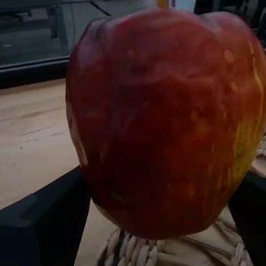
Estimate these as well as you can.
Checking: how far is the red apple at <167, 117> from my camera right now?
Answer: Its depth is about 2.4 in.
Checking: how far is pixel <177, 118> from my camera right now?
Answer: Its depth is about 2.4 in.
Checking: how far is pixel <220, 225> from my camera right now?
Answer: Its depth is about 5.4 in.
